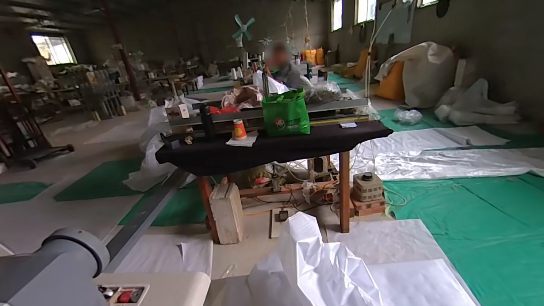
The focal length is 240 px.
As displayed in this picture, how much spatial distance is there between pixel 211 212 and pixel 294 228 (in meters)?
1.03

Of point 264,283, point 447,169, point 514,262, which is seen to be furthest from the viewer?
point 447,169

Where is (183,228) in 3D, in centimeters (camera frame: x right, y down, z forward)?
(-69.6, 59.0, 185.3)

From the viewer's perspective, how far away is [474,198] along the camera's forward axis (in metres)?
1.86

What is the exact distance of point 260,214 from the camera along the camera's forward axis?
78.38 inches

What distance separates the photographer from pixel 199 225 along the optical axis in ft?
6.14

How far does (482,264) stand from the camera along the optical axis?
1302mm

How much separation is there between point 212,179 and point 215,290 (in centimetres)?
116.9

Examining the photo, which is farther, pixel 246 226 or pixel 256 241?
pixel 246 226

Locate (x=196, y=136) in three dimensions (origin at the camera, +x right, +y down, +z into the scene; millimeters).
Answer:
(-478, -108, 1500)

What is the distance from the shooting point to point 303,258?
0.67 m

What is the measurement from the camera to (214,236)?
1.71 metres

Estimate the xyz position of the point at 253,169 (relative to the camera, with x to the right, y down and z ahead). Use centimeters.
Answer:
(-17.0, 15.3, 218.0)

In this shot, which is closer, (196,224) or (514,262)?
(514,262)

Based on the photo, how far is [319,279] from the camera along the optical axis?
2.313 ft

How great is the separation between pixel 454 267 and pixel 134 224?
1776 millimetres

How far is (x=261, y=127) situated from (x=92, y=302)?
119.4 centimetres

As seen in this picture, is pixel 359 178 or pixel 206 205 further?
pixel 359 178

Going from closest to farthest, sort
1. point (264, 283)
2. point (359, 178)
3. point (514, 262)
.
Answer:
point (264, 283)
point (514, 262)
point (359, 178)

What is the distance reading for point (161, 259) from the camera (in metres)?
1.63

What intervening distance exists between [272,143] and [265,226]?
30.57 inches

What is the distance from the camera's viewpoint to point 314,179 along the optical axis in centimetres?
209.4

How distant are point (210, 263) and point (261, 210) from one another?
0.68 meters
